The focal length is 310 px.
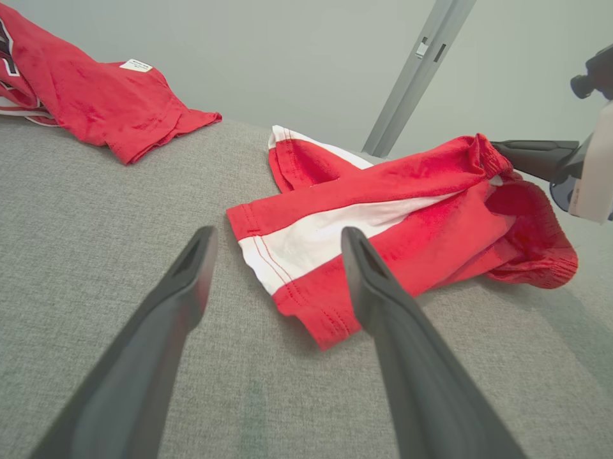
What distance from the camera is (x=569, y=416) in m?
0.220

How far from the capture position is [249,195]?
26.7cm

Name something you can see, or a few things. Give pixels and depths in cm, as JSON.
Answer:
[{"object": "small white label", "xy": [136, 64], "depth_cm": 33.0}]

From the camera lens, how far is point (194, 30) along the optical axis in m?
0.555

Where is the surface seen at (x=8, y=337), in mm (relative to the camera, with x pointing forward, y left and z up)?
(134, 144, -53)

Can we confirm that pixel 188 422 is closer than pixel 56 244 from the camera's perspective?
Yes

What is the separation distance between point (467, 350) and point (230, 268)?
17.1cm

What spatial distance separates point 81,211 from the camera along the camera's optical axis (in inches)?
7.73

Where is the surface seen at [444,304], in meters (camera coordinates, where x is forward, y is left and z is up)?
(0.251, -0.104, -0.057)

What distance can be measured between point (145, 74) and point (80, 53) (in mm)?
63

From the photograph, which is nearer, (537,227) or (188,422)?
(188,422)

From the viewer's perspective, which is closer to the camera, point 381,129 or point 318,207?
point 318,207

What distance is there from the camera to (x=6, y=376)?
0.407ft

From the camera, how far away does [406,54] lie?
2.073 feet

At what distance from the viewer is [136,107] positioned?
10.73 inches

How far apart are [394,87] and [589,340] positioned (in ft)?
1.839

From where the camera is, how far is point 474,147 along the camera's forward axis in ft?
0.924

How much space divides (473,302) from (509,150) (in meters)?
0.139
